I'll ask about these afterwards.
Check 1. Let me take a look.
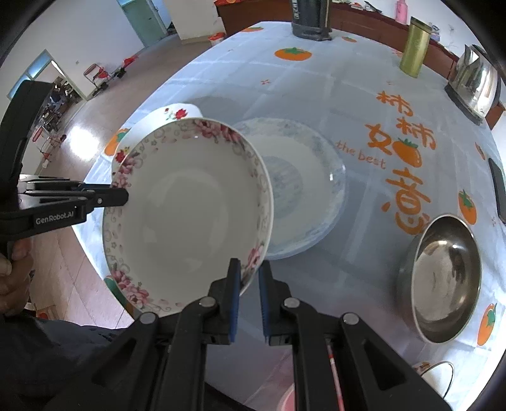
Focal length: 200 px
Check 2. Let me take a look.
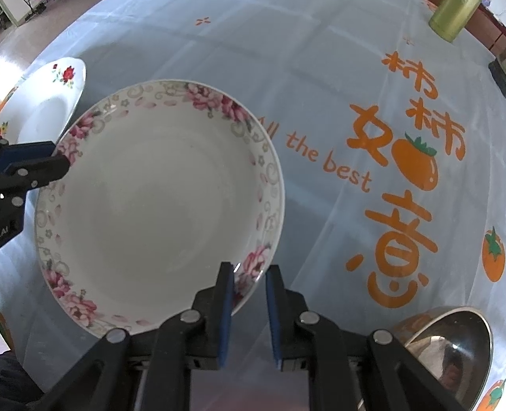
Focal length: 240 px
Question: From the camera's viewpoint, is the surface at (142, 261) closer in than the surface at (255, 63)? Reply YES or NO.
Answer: YES

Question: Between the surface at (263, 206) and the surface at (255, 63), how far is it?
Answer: 5.8 inches

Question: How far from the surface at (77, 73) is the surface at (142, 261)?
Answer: 8.1 inches

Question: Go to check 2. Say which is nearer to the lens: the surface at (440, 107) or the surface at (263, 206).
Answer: The surface at (263, 206)

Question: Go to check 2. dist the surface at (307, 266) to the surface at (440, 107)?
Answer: 9.4 inches

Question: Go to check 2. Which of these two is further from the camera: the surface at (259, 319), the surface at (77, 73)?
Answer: The surface at (77, 73)

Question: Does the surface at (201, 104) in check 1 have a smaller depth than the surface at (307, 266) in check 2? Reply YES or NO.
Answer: NO

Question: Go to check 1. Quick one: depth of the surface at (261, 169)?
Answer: 4.9 inches

